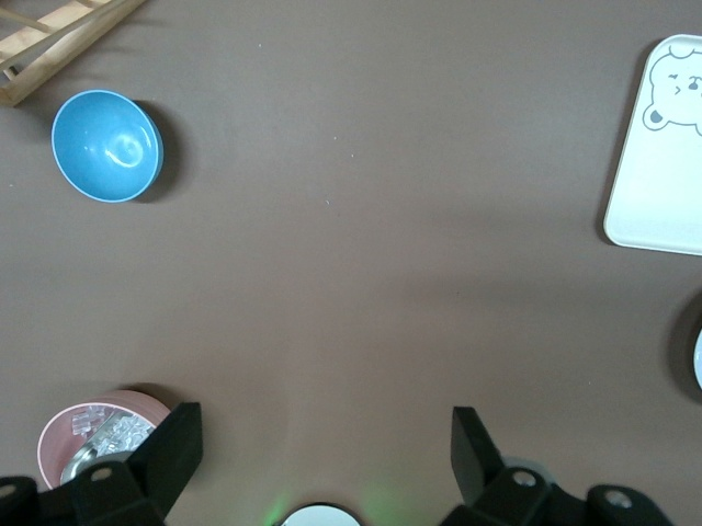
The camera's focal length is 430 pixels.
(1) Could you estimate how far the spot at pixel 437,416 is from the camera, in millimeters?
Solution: 662 millimeters
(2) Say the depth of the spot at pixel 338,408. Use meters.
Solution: 0.662 meters
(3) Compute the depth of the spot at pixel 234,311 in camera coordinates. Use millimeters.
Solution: 629 millimeters
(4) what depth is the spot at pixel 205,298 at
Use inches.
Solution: 24.6 inches
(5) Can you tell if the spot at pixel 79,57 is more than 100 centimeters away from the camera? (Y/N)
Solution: N
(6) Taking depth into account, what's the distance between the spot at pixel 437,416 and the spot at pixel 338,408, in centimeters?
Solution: 15.5 centimeters
